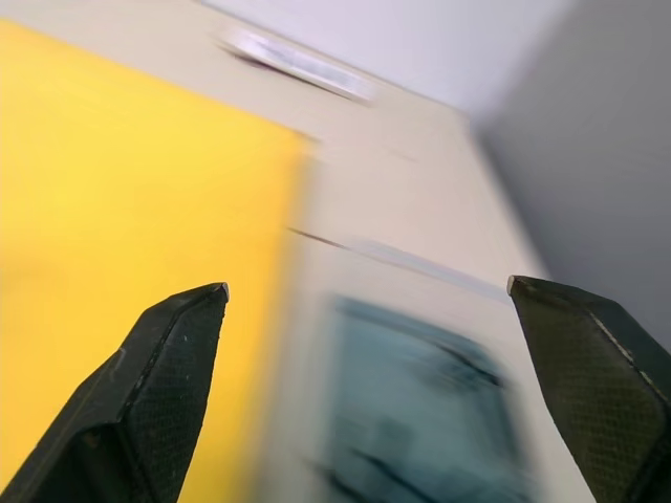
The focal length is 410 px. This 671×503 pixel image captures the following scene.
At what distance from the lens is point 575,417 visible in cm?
7.6

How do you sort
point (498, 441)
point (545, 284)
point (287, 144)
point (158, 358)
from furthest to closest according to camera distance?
point (287, 144), point (498, 441), point (545, 284), point (158, 358)

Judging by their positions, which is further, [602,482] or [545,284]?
[545,284]

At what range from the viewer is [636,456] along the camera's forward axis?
6.1 cm

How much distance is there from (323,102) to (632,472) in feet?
1.422

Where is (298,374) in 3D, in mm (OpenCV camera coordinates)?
(-17, 60, 197)

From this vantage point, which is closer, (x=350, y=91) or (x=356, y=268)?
(x=356, y=268)

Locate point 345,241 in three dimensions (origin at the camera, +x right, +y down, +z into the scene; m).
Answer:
(0.008, -0.006, 0.298)

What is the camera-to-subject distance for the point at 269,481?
0.160m

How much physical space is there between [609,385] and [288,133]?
0.311 meters

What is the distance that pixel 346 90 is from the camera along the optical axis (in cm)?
48.0

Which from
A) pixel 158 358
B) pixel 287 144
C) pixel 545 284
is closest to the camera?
pixel 158 358

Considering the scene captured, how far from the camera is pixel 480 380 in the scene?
0.231m

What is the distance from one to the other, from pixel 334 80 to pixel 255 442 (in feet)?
1.377

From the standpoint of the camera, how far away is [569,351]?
77 millimetres

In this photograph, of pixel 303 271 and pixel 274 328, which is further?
pixel 303 271

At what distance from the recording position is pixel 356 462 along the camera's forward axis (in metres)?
0.174

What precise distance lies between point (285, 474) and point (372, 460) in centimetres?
3.9

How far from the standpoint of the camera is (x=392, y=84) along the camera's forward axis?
1.907 feet

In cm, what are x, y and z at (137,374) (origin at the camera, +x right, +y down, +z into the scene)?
(-3.0, 1.9, 6.3)

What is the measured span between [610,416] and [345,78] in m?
0.494

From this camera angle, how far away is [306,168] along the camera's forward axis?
13.09 inches

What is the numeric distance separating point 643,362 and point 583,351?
0.011 meters
